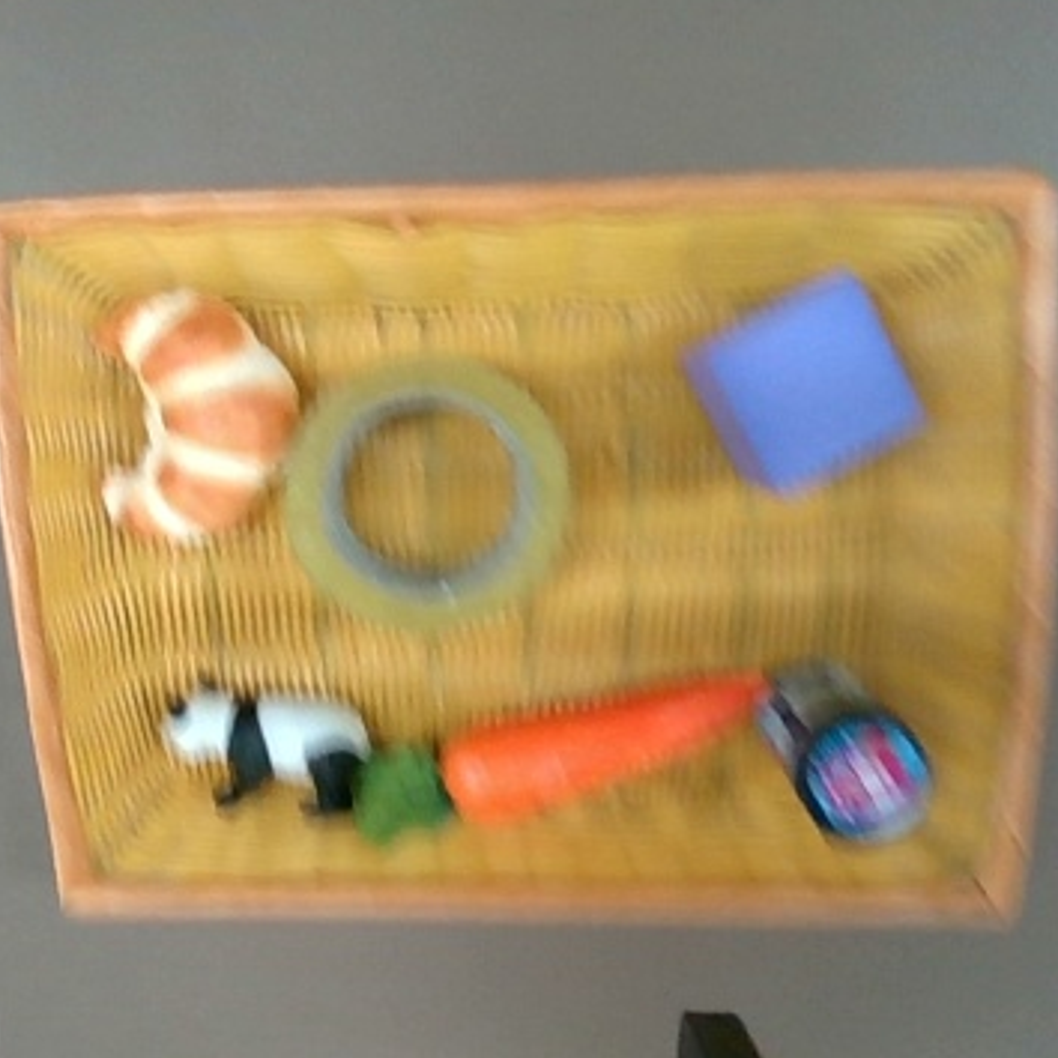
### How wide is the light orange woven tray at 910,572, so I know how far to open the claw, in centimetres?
28.4 centimetres

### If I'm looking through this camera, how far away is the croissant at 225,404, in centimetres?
45.1 centimetres

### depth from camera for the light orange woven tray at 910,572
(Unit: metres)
0.483 metres

